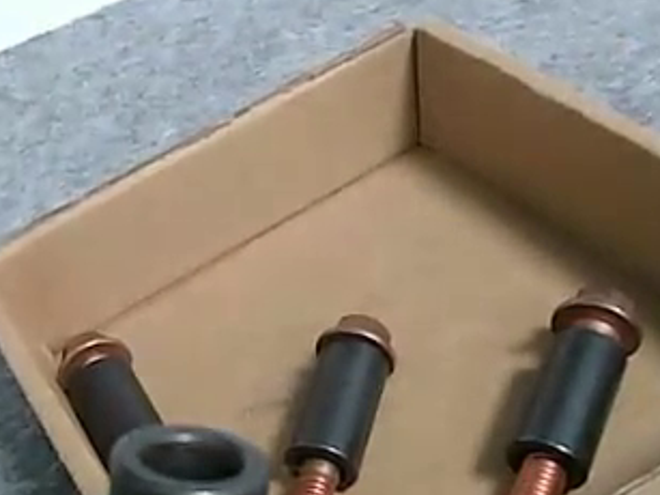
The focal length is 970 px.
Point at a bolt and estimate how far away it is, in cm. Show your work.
Position in the image: (355, 364)
Endpoints: (300, 414), (367, 436)
Span in the image = √((367 − 300)² + (436 − 414)²) = 71 px
Actual span ≈ 1.6 cm
Depth = focal length × actual span ÷ span in the image = 970 × 1.6 ÷ 71 = 21.9 cm
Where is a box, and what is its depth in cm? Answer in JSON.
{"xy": [431, 188], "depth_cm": 28.4}
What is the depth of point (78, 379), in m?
0.247
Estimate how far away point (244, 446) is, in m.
0.124
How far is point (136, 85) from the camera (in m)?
0.372
